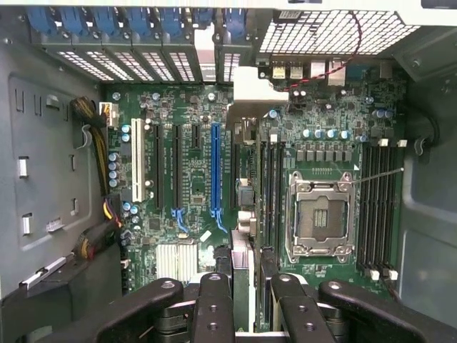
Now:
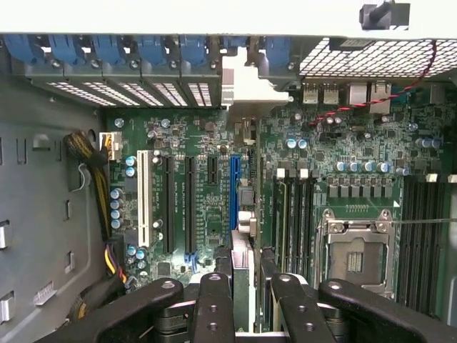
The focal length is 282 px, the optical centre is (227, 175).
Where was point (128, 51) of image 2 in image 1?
[121, 25]
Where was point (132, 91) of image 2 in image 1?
[126, 63]
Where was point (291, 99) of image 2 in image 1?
[262, 75]
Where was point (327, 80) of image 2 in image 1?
[291, 57]
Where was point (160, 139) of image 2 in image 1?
[151, 110]
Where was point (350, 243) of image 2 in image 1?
[315, 201]
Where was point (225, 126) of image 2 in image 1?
[207, 99]
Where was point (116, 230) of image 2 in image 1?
[114, 189]
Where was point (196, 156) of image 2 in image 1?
[182, 124]
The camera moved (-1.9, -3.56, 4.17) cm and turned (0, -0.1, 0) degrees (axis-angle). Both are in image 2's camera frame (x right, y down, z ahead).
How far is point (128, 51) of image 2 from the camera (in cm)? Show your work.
Match in image 1: (121, 25)
Lens distortion: small
Without the rotation = (121, 25) rotated by (0, 0.1, 0) degrees = (122, 25)
Shift in y = 25 - 51 = -26 px
Pixels from centre = 25 - 175 = -150 px
Depth = (focal length × move down - pixels from centre × move ahead) / shift = (282 × (-3.56) - (-150) × 4.17) / (-26) = (-1003.92 - (-625.5)) / (-26) = -378.42 / (-26) = 14.6 cm
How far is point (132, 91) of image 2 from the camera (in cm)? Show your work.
Match in image 1: (126, 63)
Lens distortion: small
Without the rotation = (126, 63) rotated by (0, 0.1, 0) degrees = (127, 63)
Shift in y = 63 - 91 = -28 px
Pixels from centre = 63 - 175 = -112 px
Depth = (focal length × move down - pixels from centre × move ahead) / shift = (282 × (-3.56) - (-112) × 4.17) / (-28) = (-1003.92 - (-467.04)) / (-28) = -536.88 / (-28) = 19.2 cm
